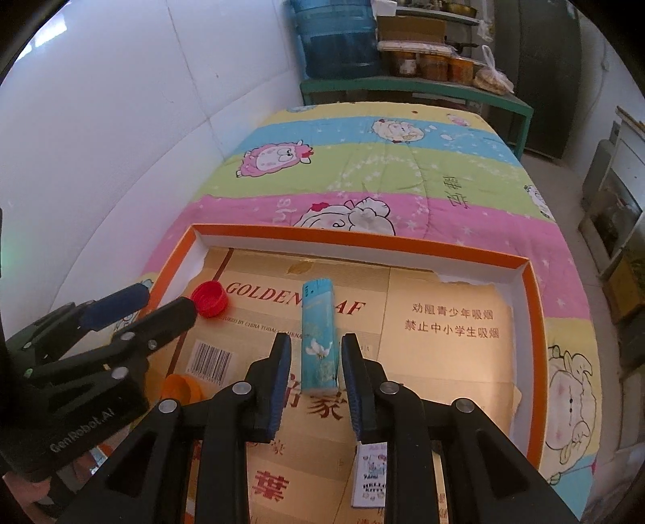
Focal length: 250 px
Operator: How far does the camera sit from the spot at pixel [328, 378]? Tell me briefly.
Robot: The spot at pixel [328, 378] lies at roughly 0.134 m from the camera.
Operator: The spot at pixel [328, 378] to the spot at pixel [188, 232], how far? Tell me briefly.
Robot: The spot at pixel [328, 378] and the spot at pixel [188, 232] are 0.183 m apart.
Operator: Is the spot at pixel [138, 385] less than 0.032 m from the camera? Yes or no?
Robot: No
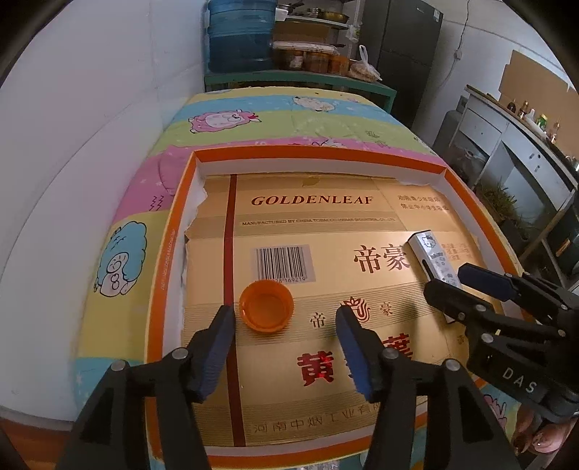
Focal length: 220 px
Operator: How far does the camera sit from the spot at pixel [254, 322]? Tell me briefly.
Robot: The spot at pixel [254, 322] lies at roughly 0.117 m from the camera.
Operator: The spot at pixel [324, 255] to the spot at pixel [127, 137], how far? Tell me briefly.
Robot: The spot at pixel [324, 255] and the spot at pixel [127, 137] are 0.270 m apart.
Operator: Is the spot at pixel [251, 261] less than 0.08 m from the camera? Yes or no?
Robot: No
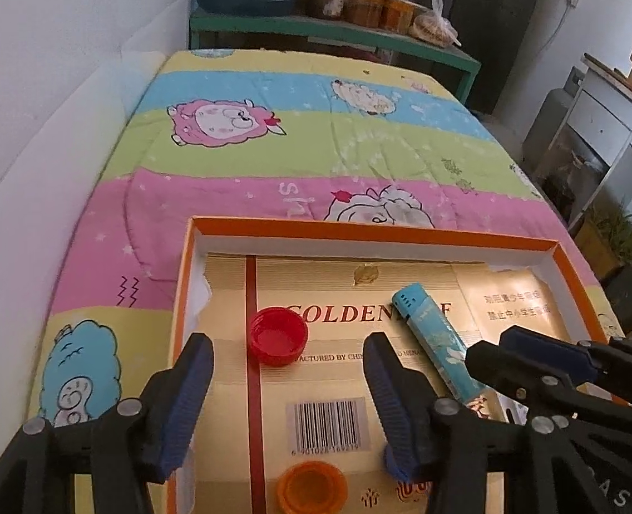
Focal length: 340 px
Operator: How far does the camera sit from the spot at pixel [352, 363]? Tell me briefly.
Robot: The spot at pixel [352, 363] lies at roughly 0.177 m from the camera.
Operator: The spot at pixel [23, 133] to the spot at pixel [314, 159], how far? Tell me briefly.
Robot: The spot at pixel [23, 133] and the spot at pixel [314, 159] are 0.239 m apart.
Operator: Is the spot at pixel [322, 404] less than 0.34 m from the camera? Yes or no?
Robot: Yes
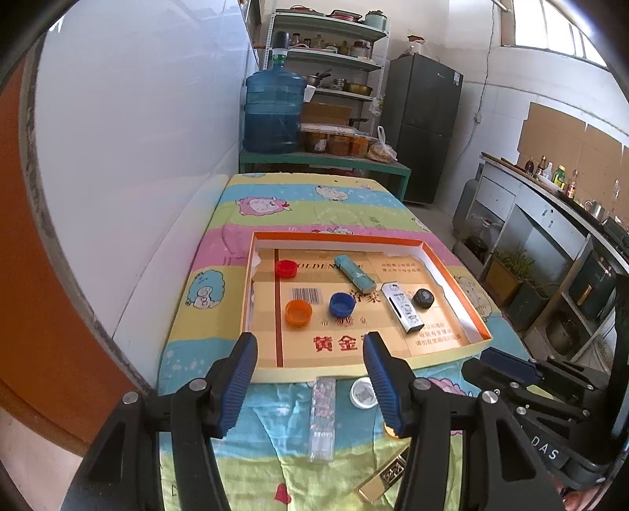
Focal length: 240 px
Operator: How far does the camera sit from the spot at pixel [453, 156]? Tell me briefly.
Robot: The spot at pixel [453, 156] lies at roughly 1.884 m from the camera.
Operator: The spot at pixel [372, 475] to the spot at pixel [420, 366], how far? Tell me briefly.
Robot: The spot at pixel [372, 475] and the spot at pixel [420, 366] are 0.129 m apart.
Operator: Is the spot at pixel [490, 177] less than 2.1 m from the camera? Yes or no?
Robot: Yes
